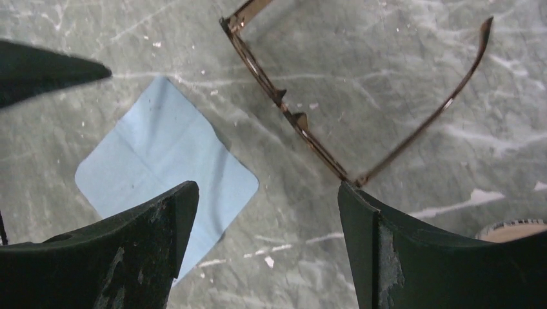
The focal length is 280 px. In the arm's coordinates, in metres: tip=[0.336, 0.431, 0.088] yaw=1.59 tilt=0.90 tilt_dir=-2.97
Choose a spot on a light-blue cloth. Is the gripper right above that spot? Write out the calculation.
Light-blue cloth: at (162, 149)
Going straight down, the gripper lands at: (290, 177)
Gap right in the picture ≈ -0.111 m
Gap up in the picture ≈ 0.024 m
Picture right, in the arm's axes = (cos(yaw), sin(yaw)) = (cos(1.59), sin(1.59)) = (-0.019, 1.000)
Picture up, in the arm's axes = (-sin(yaw), cos(yaw)) = (-1.000, -0.019)
Move = gap right * picture right + gap up * picture up = -0.111 * (-0.019, 1.000) + 0.024 * (-1.000, -0.019) = (-0.022, -0.111) m
Target = tip + move = (0.336, 0.431) + (-0.022, -0.111) = (0.314, 0.320) m
Distance to move = sqrt((-0.022)^2 + (-0.111)^2) = 0.113 m
Lined up (within 0.02 m)? 0.113 >= 0.02, so no
